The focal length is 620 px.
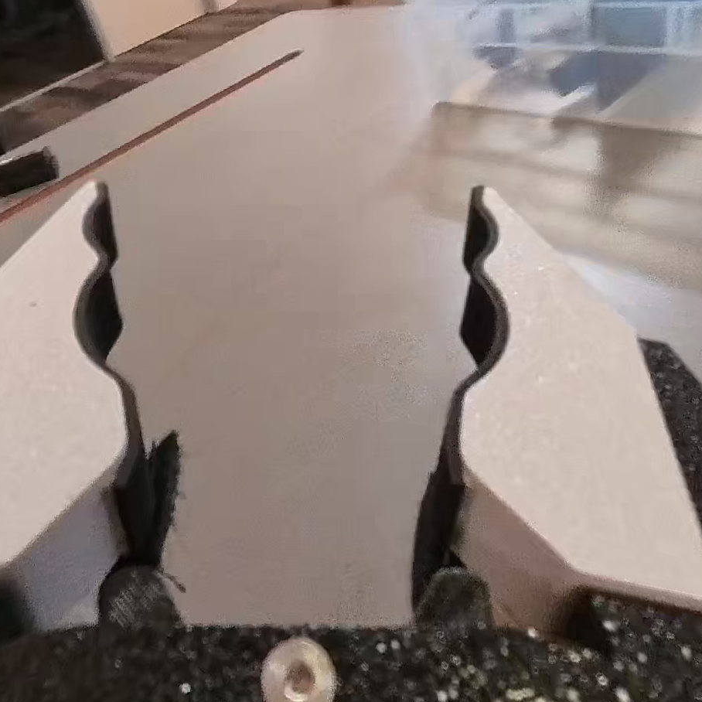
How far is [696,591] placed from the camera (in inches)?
2.69

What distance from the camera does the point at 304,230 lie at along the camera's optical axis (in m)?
0.376

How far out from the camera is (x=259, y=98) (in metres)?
0.577

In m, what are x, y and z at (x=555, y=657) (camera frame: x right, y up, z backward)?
(0.016, -0.024, -0.058)

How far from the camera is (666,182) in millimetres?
337

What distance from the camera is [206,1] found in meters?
4.201

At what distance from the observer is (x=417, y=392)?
10.43 inches

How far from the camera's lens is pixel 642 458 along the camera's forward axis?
7.9 centimetres

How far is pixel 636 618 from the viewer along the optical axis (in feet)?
0.216

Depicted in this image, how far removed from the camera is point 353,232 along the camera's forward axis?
1.188 feet
